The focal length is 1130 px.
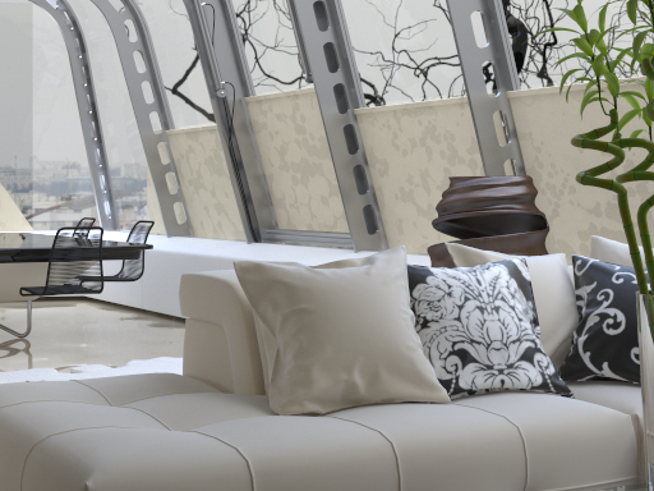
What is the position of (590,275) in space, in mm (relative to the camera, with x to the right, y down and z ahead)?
(943, 105, 4219)

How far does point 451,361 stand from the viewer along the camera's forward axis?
3.75 meters

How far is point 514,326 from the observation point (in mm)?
3845

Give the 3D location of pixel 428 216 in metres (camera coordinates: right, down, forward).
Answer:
(0.67, -0.20, 7.71)

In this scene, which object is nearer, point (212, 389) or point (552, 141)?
point (212, 389)

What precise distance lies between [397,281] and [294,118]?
5.05 m

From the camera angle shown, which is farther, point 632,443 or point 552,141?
point 552,141

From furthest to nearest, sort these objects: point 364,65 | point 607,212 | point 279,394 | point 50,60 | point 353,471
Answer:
point 50,60 → point 364,65 → point 607,212 → point 279,394 → point 353,471

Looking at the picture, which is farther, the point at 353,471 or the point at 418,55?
the point at 418,55

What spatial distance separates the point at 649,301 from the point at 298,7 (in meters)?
5.76

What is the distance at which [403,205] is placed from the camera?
7.90 metres

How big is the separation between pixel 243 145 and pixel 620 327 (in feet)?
18.4

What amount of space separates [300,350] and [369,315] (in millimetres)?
248

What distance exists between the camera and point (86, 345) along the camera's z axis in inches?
330

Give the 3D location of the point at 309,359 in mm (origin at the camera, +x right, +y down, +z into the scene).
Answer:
(-55, 350, 3513)

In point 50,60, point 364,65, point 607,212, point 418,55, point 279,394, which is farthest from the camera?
point 50,60

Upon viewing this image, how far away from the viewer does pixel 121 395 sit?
12.3 ft

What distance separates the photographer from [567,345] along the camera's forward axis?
4158 millimetres

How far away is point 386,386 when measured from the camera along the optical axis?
356cm

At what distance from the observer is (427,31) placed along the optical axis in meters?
7.21

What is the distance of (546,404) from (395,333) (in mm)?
515

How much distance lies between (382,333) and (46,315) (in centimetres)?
741

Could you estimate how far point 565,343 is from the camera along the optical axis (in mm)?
4153
